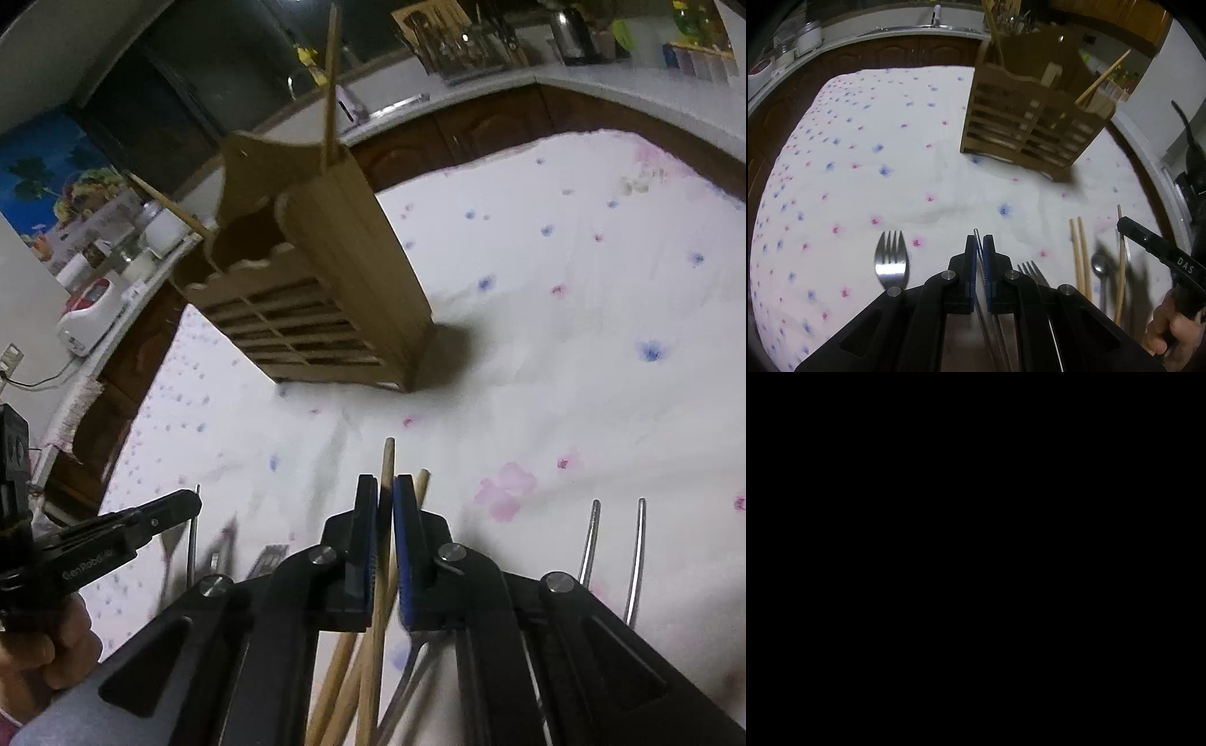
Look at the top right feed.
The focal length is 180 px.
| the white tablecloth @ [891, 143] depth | 18.5 centimeters |
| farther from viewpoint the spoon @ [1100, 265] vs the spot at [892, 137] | the spot at [892, 137] |
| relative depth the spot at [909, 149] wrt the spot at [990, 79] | 7.1 centimeters |
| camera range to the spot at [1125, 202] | 23.3 centimeters |
